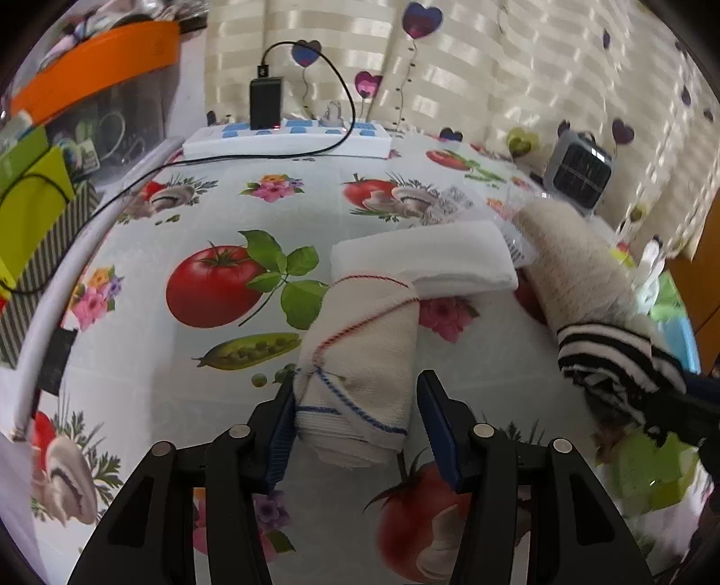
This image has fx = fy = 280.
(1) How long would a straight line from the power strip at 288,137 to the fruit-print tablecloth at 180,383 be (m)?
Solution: about 0.278 metres
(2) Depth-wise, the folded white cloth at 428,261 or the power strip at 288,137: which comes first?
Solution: the folded white cloth
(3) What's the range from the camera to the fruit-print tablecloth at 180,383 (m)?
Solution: about 0.116 metres
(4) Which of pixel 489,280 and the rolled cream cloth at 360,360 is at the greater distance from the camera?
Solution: pixel 489,280
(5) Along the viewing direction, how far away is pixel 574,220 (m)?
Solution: about 0.159 metres
